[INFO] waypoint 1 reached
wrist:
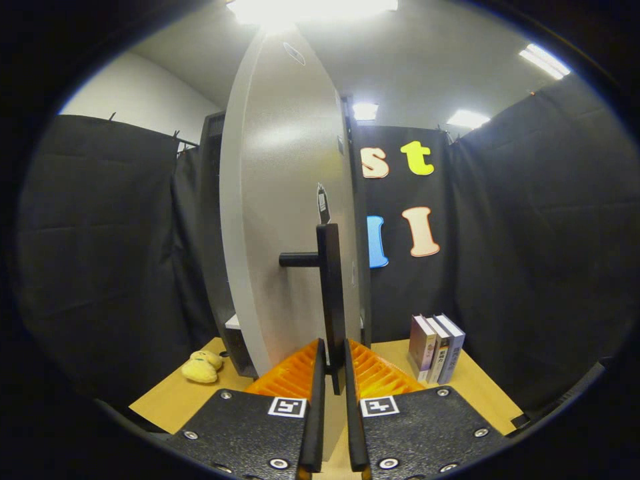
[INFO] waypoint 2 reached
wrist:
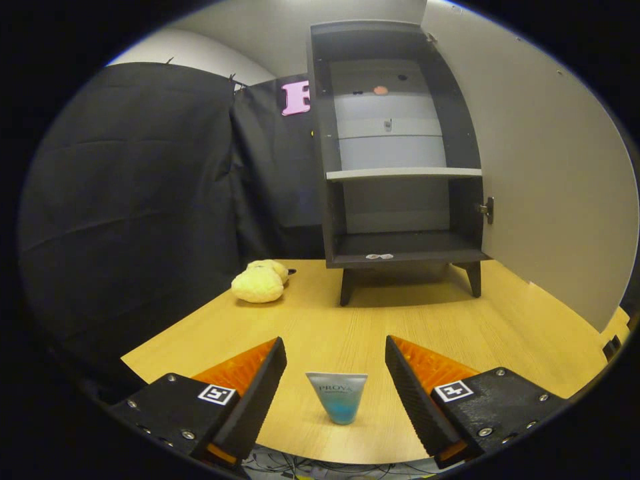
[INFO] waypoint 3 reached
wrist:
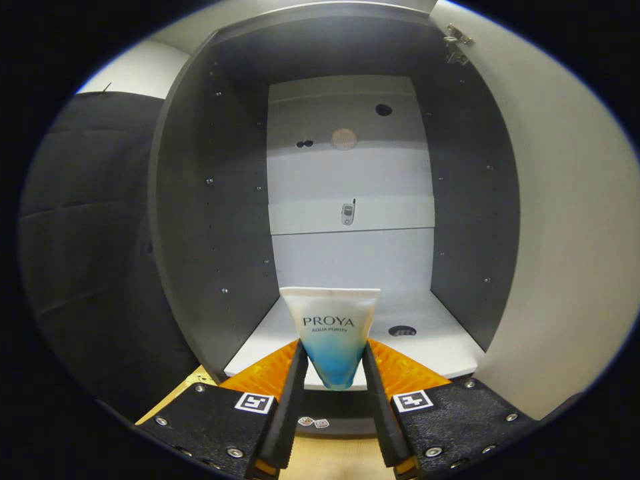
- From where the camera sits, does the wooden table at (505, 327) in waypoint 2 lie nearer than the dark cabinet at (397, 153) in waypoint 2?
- Yes.
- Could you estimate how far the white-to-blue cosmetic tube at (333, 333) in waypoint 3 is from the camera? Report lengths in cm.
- Approx. 10.9cm.
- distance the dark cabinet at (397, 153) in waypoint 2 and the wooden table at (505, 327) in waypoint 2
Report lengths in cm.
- Approx. 61.5cm.
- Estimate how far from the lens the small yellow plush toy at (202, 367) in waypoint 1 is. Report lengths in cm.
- Approx. 54.6cm.
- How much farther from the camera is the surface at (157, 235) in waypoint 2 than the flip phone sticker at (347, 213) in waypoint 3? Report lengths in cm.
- 25.6cm.
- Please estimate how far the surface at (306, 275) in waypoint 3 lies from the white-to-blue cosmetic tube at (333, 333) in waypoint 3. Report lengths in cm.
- Approx. 35.2cm.
